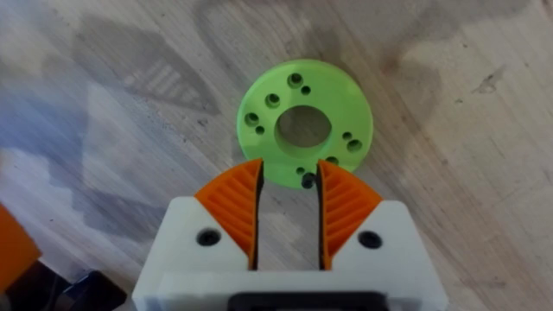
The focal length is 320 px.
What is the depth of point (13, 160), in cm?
26.2
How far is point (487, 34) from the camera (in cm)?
18.4
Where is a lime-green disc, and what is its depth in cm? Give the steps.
Pixel: (306, 82)
Edge pixels: (240, 142), (366, 101)
Size in pixels = √((366 - 240)² + (142 - 101)²) = 133 px
Actual size ≈ 8.6 cm
Distance from the camera = focal length · actual size / size in pixels = 320 · 8.6 / 133 = 20.7 cm
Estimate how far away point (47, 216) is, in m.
0.288
